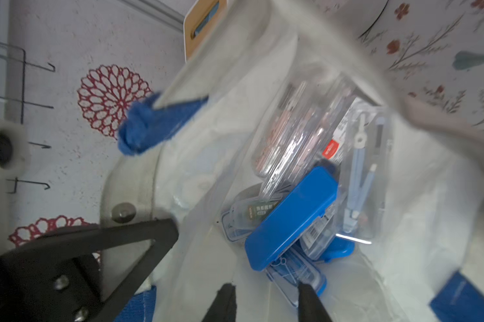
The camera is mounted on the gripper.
fingers to the blue case at (291, 218) how far
No need to be exact.
Answer:
The gap is 7 inches.
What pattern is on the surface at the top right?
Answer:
Flowers and leafy sprigs
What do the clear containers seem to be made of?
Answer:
They seem to be made of transparent plastic.
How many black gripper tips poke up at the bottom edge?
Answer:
Two
